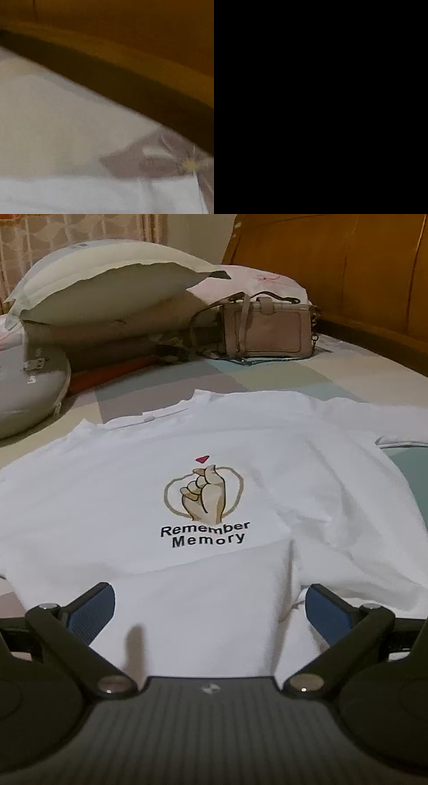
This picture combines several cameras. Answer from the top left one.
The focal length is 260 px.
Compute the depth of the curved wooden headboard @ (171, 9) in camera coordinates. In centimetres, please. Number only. 24.9
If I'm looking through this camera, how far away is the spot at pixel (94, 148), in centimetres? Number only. 25.0
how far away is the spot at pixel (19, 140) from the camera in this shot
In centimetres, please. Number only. 26.5
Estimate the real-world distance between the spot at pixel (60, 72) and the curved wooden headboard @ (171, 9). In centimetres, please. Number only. 22.6
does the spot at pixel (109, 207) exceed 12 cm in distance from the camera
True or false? True
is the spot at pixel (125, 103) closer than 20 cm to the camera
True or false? False
